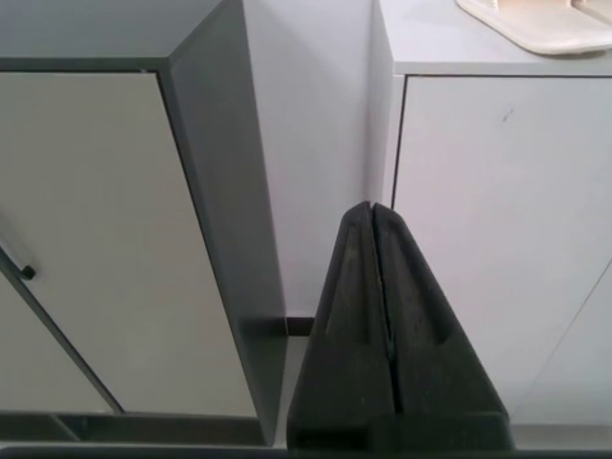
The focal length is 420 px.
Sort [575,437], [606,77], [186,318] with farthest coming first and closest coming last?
[575,437], [186,318], [606,77]

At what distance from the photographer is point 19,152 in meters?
0.36

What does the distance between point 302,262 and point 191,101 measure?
1.584 ft

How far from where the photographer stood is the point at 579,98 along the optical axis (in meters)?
0.28

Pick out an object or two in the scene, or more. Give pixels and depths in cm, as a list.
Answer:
- white cabinet (531, 191): 33.8 cm

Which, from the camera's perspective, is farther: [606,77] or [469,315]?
[469,315]

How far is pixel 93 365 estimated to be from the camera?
59.0 cm

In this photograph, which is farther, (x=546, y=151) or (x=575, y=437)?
(x=575, y=437)

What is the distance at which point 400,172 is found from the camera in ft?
1.10

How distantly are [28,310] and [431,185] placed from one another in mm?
482

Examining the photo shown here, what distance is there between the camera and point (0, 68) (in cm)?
31.5

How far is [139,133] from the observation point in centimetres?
33.5

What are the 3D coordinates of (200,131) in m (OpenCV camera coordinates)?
(-0.089, -0.083, 0.367)

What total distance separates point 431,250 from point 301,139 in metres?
0.30

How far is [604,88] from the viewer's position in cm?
27.8

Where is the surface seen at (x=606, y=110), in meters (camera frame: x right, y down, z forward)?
(0.218, -0.087, 0.288)

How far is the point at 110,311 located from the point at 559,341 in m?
0.53

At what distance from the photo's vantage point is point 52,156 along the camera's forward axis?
14.27 inches
